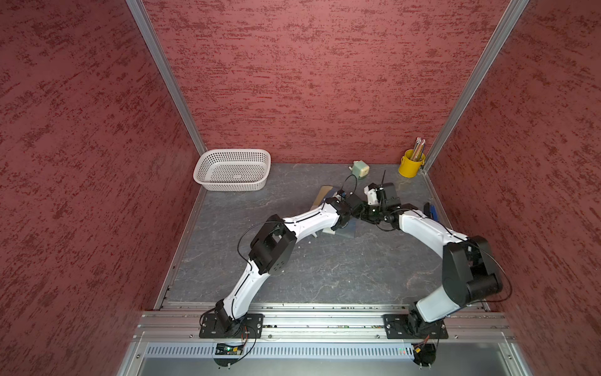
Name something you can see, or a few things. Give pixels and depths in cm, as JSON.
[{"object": "white perforated plastic basket", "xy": [244, 168], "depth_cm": 121.1}, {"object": "green pencil sharpener", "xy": [359, 169], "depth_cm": 112.6}]
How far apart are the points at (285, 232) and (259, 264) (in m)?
0.112
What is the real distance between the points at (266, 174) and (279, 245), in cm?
57.6
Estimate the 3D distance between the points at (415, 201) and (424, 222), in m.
0.554
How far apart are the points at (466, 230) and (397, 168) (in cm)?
43.3
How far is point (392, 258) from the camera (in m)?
0.914
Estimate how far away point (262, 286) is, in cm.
83.8
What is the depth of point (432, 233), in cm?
54.4
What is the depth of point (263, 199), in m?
1.090
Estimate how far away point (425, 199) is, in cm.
110.6
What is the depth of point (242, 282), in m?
0.607
